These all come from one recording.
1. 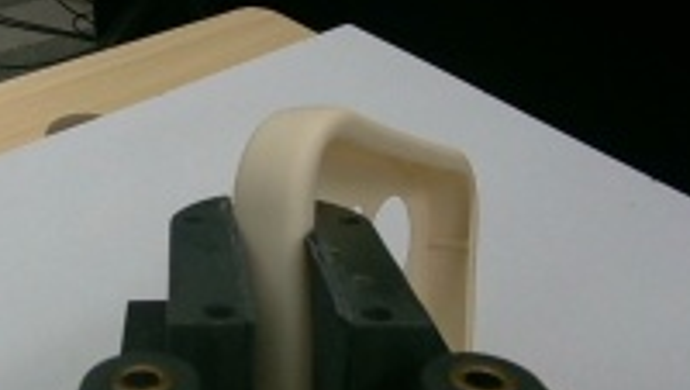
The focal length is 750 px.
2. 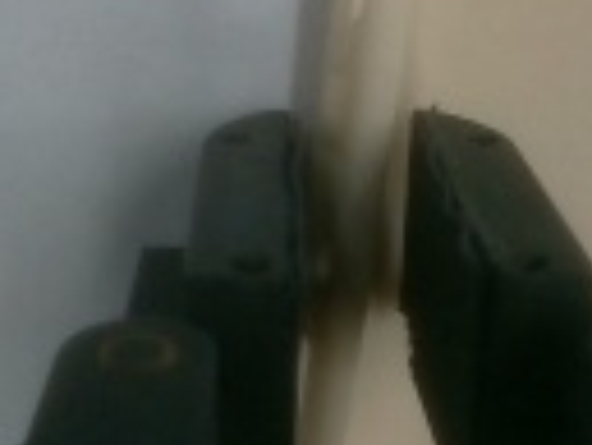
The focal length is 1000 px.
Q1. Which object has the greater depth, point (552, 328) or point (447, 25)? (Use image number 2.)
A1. Point (447, 25)

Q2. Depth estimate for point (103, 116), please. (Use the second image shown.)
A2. 10.4 cm

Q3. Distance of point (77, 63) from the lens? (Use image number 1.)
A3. 50.4 cm

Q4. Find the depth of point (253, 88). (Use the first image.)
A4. 50.2 cm

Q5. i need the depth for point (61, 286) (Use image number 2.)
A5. 10.7 cm

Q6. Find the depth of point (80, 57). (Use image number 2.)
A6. 10.1 cm

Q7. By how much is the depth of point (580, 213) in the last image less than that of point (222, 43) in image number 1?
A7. 47.2 cm

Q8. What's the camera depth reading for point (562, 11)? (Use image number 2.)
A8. 9.7 cm

